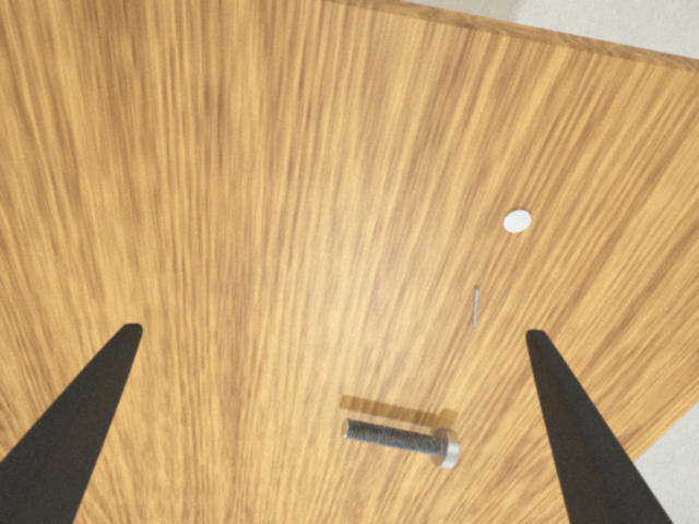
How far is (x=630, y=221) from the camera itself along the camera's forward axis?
353 millimetres

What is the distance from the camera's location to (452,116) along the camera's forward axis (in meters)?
0.302

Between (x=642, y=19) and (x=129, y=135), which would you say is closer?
(x=129, y=135)

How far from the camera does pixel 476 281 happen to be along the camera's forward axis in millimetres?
388

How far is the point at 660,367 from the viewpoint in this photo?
1.504ft

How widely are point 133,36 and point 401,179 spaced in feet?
0.579

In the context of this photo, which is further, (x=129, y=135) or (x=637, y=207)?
(x=637, y=207)

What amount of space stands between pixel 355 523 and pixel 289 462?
0.583 feet

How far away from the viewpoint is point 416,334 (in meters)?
0.427

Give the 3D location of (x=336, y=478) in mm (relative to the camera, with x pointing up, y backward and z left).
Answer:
(-255, -586, 15)

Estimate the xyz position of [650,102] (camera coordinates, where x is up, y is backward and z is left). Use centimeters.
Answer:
(9.6, -29.7, -18.0)

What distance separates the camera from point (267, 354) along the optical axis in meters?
0.441

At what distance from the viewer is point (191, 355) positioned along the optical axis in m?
0.441

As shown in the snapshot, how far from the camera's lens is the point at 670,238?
363mm

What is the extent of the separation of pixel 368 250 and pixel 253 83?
142mm

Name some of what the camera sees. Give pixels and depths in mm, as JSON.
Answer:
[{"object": "bolt", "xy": [407, 440], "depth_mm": 492}, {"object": "coin", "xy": [517, 221], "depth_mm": 349}]

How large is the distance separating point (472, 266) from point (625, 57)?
0.166 meters

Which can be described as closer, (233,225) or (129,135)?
(129,135)
